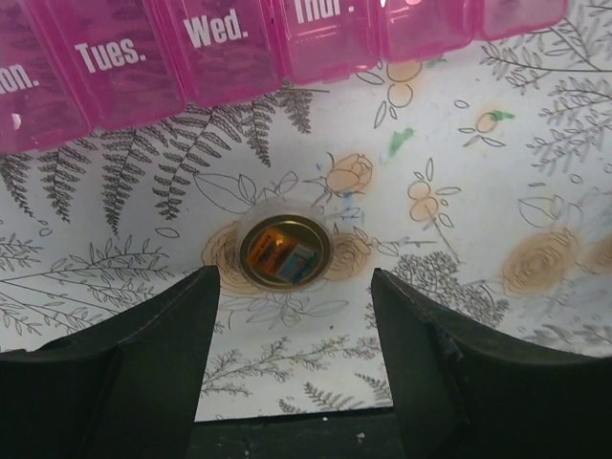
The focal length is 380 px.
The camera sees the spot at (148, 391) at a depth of 8.2 centimeters.
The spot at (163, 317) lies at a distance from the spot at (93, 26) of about 7.6 centimeters.
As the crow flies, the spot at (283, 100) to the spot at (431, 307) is 8.4 centimeters.
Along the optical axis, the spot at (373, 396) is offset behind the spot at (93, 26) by 13.4 centimeters.
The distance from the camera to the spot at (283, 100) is 13.2 centimeters.
